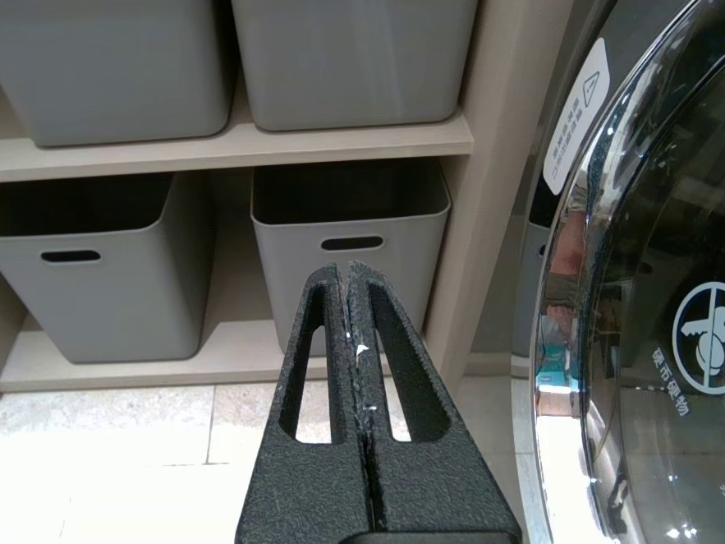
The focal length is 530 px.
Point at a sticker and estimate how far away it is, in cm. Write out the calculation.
Position in the image: (589, 91)
Endpoints: (546, 182), (606, 55)
Size in pixels = sqrt((606 - 546)**2 + (182 - 55)**2) = 140 px
Real size ~ 8.7 cm
Distance = focal length * real size / size in pixels = 530 * 8.7 / 140 = 32.9 cm
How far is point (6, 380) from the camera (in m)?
0.875
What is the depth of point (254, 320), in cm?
92.7
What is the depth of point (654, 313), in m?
0.282
